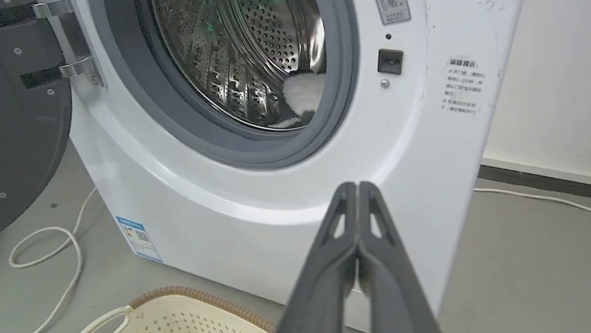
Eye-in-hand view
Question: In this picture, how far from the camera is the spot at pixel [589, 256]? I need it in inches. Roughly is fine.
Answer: 25 inches

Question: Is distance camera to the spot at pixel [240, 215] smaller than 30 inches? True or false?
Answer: True

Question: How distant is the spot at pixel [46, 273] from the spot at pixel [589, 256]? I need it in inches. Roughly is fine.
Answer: 46 inches

